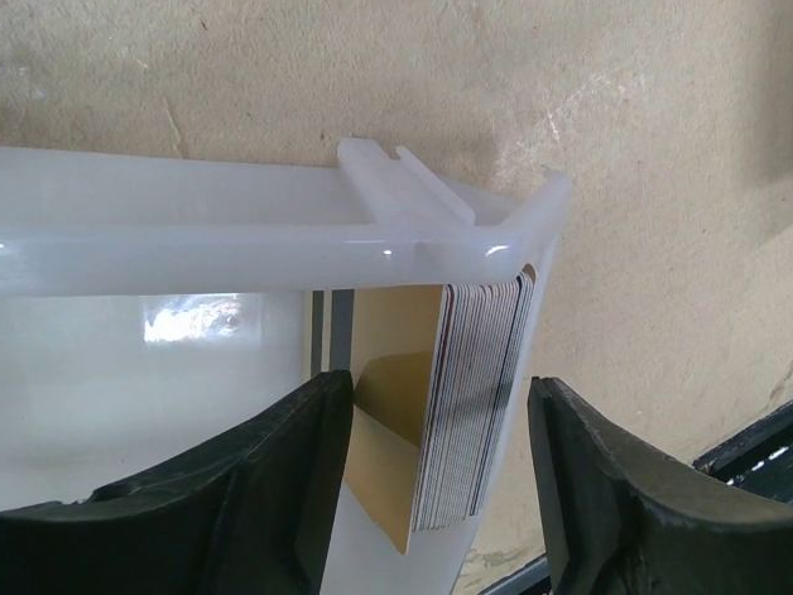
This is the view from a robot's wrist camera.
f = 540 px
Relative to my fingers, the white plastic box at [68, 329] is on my left.
